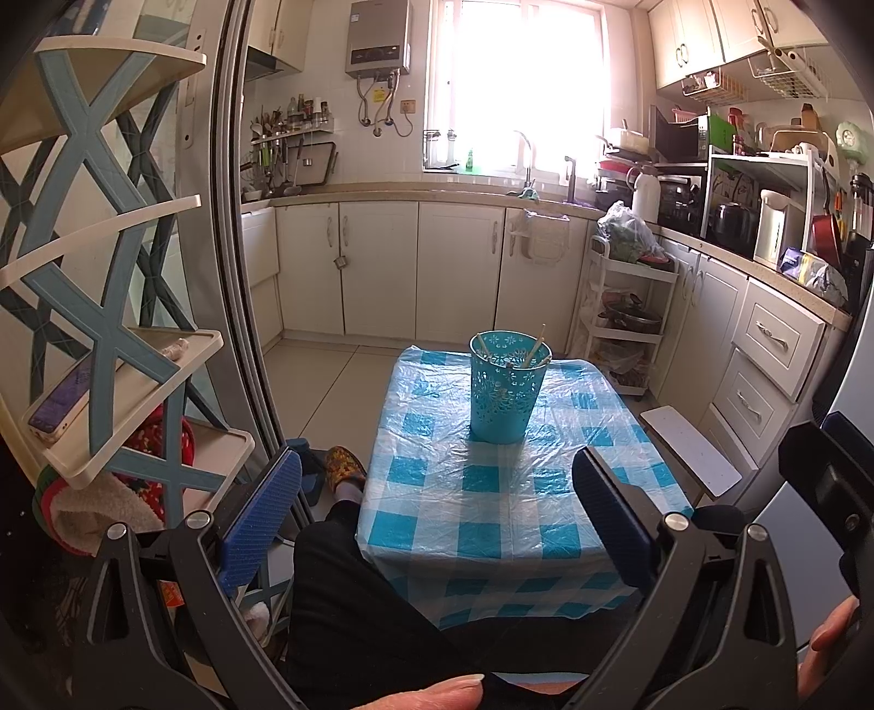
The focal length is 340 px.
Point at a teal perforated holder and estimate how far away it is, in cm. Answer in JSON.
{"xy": [509, 385], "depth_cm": 49.0}
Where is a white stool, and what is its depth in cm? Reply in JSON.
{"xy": [691, 451], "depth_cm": 72.6}
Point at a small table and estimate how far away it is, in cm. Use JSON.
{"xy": [437, 519], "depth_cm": 41.7}
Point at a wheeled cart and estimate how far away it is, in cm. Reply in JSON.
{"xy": [626, 335], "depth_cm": 123.9}
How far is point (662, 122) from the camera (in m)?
1.116
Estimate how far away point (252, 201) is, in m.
1.639
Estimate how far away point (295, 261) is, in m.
1.534
